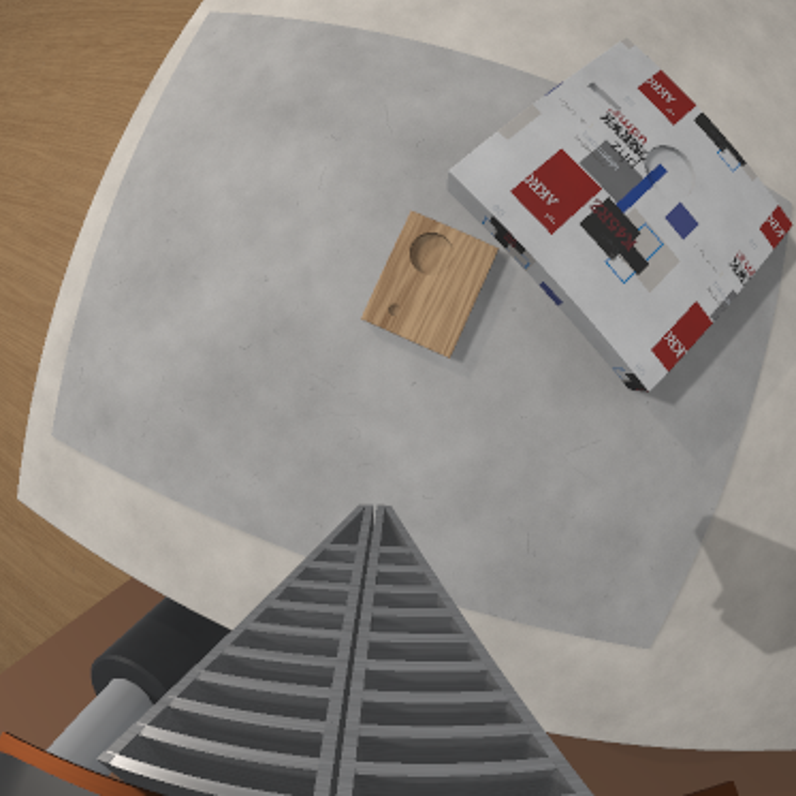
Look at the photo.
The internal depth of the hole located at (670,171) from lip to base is 5 mm.
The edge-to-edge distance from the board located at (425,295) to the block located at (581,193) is 5 mm.
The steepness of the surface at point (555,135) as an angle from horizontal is 0 deg.
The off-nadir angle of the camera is 6 deg.
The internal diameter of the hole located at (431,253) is 27 mm.
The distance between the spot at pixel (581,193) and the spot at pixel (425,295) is 112 mm.
